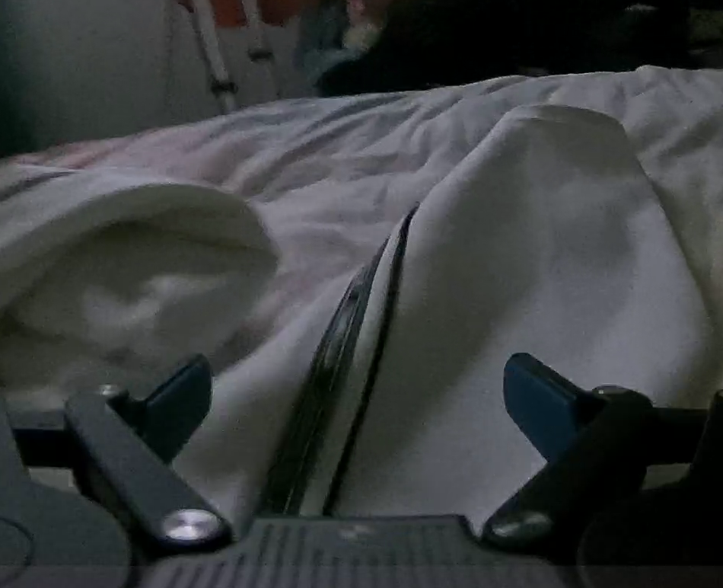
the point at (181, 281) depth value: 28.2 centimetres
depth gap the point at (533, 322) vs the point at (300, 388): 4.9 centimetres
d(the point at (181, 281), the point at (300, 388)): 8.9 centimetres
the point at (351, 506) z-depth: 21.4 centimetres
